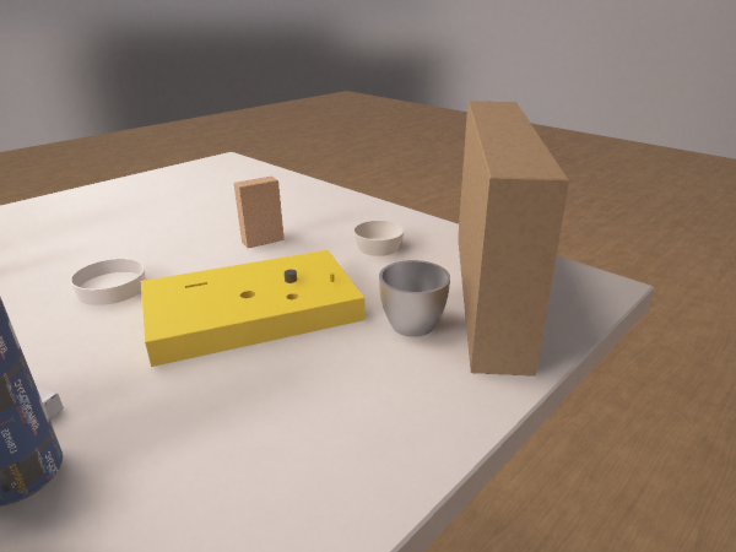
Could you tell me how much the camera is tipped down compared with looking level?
about 28°
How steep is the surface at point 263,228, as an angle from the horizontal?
about 90°
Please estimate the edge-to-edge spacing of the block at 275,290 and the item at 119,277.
about 2 cm
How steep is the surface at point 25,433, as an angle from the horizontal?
about 90°
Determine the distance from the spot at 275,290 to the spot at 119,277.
about 18 cm
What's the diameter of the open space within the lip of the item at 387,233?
about 5 cm
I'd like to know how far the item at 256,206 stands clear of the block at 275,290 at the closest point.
about 9 cm
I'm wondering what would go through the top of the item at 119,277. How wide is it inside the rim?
about 6 cm
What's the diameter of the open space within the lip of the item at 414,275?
about 6 cm
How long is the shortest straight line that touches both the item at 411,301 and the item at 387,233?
about 11 cm
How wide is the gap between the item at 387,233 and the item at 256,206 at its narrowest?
about 8 cm
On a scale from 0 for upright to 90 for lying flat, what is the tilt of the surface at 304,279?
about 90°
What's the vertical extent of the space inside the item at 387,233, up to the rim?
about 2 cm
